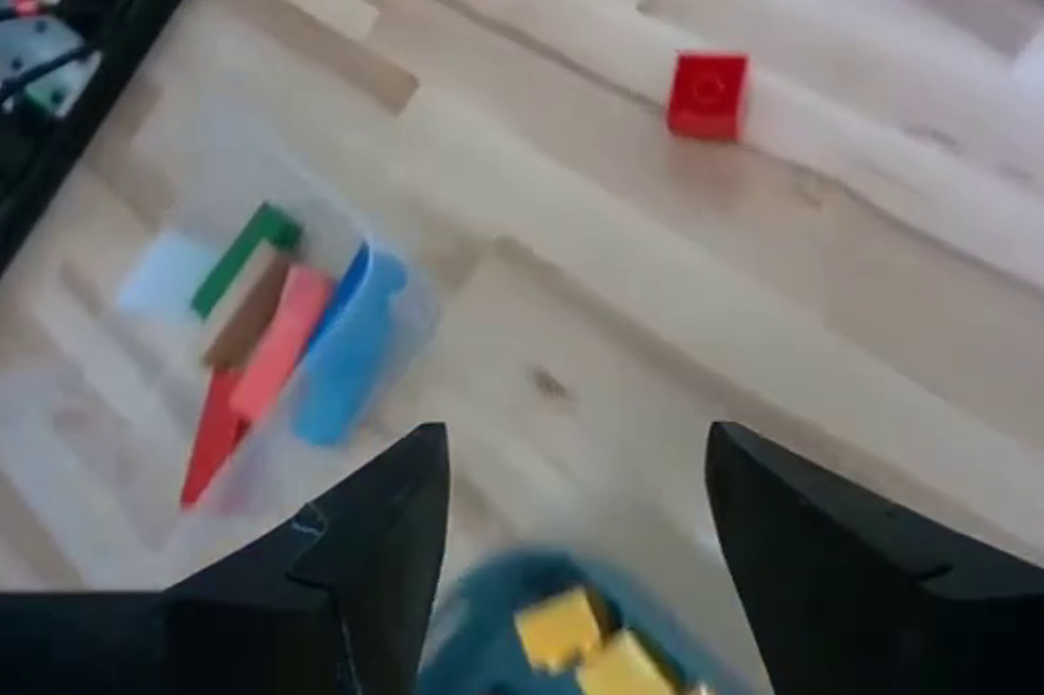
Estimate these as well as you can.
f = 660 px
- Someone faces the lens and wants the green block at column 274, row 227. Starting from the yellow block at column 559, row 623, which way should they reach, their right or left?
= right
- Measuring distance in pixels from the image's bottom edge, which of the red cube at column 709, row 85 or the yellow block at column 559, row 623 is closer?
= the yellow block
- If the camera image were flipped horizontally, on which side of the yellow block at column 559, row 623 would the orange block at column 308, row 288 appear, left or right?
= right
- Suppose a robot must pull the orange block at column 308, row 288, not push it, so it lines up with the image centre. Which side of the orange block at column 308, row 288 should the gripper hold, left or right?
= right
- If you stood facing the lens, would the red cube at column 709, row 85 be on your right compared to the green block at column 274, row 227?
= no
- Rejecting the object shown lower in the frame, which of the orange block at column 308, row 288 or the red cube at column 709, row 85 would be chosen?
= the red cube
